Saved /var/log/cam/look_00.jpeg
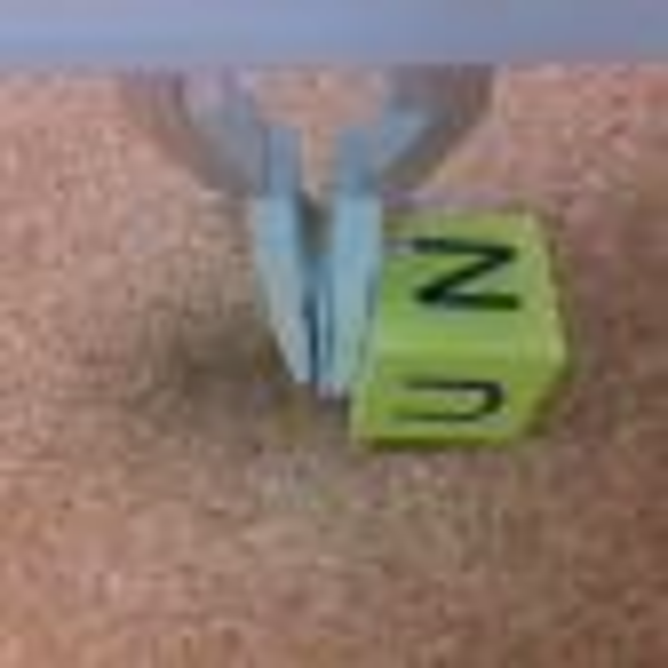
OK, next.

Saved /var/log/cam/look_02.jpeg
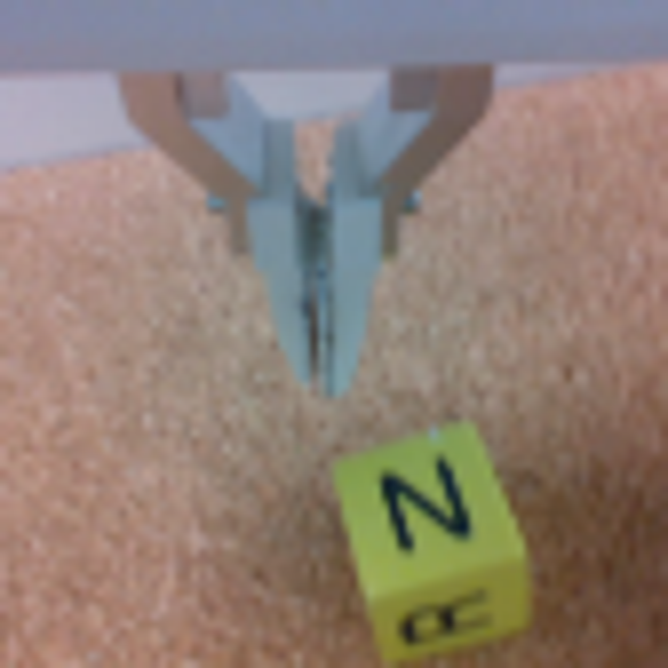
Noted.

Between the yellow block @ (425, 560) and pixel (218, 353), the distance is 11.4 cm.
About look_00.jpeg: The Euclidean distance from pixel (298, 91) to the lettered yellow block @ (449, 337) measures 8.3 cm.
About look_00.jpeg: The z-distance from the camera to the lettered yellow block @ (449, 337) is 20.6 cm.
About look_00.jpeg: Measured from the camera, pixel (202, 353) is 19.2 cm away.
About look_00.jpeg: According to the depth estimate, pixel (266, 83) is 23.4 cm from the camera.
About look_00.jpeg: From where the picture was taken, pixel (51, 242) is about 21.6 cm away.
